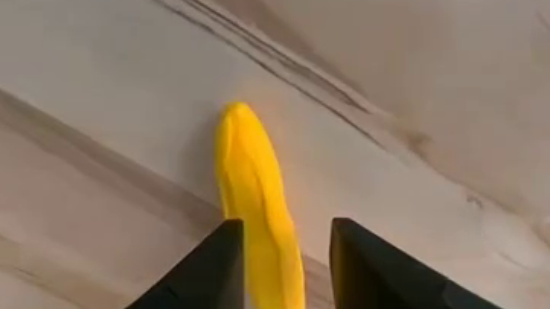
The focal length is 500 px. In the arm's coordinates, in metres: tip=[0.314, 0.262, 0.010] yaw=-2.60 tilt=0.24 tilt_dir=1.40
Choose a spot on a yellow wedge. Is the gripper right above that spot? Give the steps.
Yellow wedge: pixel (258, 210)
Spot straight below the gripper: (301, 199)
Offset right in the picture ~ -0.009 m
Offset up in the picture ~ 0.001 m
Picture right, in the arm's axes = (cos(yaw), sin(yaw)) = (cos(-2.60), sin(-2.60)) = (-0.857, -0.516)
Picture up, in the arm's axes = (-sin(yaw), cos(yaw)) = (0.516, -0.857)
Move = offset right * picture right + offset up * picture up = -0.009 * (-0.857, -0.516) + 0.001 * (0.516, -0.857) = (0.008, 0.004) m
Goal = tip + move = (0.314, 0.262) + (0.008, 0.004) = (0.322, 0.266) m
Distance to move = sqrt(0.008**2 + 0.004**2) = 0.009 m
Lined up (within 0.02 m)? 0.009 < 0.02, so yes
